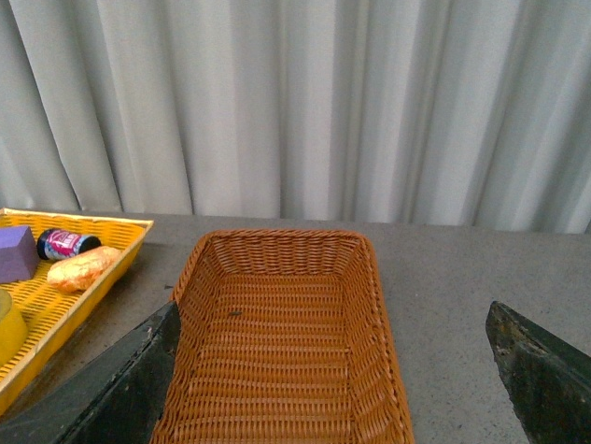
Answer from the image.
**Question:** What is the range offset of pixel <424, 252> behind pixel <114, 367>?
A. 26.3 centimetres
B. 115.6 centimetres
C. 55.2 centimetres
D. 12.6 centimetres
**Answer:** C

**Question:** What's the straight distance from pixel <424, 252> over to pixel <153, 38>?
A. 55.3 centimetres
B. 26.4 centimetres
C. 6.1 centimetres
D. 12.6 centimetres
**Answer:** A

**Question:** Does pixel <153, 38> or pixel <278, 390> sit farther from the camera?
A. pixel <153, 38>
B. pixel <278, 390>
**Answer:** A

